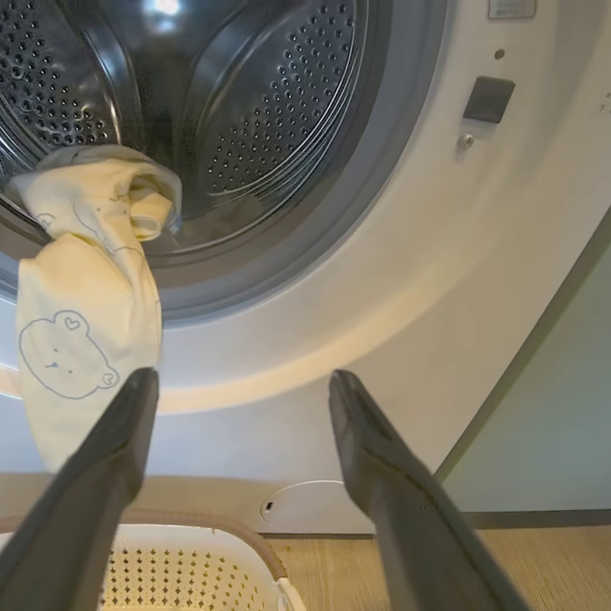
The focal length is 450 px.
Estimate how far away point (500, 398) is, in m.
0.37
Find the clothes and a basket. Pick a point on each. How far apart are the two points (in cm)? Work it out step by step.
Clothes: pixel (88, 310), depth: about 29.7 cm
Basket: pixel (188, 583), depth: about 41.7 cm
Offset in the image plane: about 26.0 cm
Depth offset = 41.7 - 29.7 = 12.0 cm
Distance = sqrt(offset in the image plane^2 + depth offset^2) = sqrt(26.0^2 + 12.0^2) = 28.6 cm
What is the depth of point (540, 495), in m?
0.48
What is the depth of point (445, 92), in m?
0.24
